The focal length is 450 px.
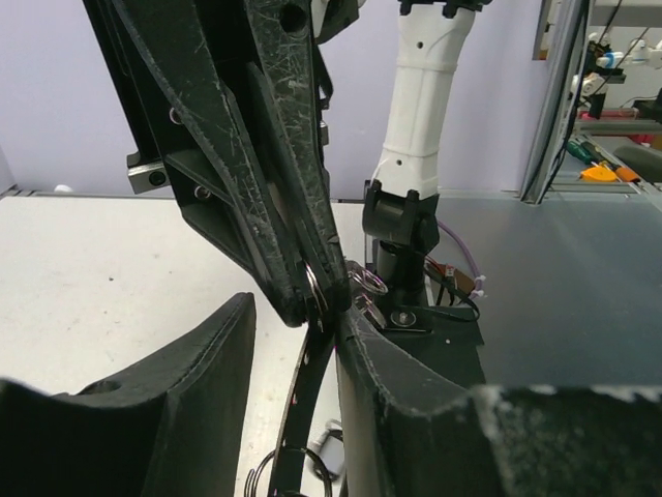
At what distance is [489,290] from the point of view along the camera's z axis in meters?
0.619

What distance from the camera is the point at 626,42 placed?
1233 millimetres

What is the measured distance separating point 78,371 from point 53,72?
1.931 ft

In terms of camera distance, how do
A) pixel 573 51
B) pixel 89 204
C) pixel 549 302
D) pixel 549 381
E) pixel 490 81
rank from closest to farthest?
pixel 549 381 → pixel 549 302 → pixel 573 51 → pixel 490 81 → pixel 89 204

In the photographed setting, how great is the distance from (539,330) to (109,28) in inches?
21.81

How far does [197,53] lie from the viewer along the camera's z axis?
0.117 m

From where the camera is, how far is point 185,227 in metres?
0.749

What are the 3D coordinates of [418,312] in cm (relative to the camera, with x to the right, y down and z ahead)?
(10.9, 8.0, 57.0)

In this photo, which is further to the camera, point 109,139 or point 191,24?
point 109,139

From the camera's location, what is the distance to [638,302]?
0.600 meters

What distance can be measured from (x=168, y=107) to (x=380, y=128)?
0.703 metres

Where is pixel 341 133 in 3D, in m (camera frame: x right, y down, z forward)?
(0.019, -0.210, 0.821)

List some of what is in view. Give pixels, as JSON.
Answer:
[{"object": "keyring", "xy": [308, 388]}]

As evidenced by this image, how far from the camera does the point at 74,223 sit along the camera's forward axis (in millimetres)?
763

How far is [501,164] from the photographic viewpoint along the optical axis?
2.738 ft

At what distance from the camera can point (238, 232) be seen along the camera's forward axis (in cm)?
14.9

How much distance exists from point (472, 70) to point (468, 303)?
40.1 cm

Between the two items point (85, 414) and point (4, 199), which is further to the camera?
point (4, 199)
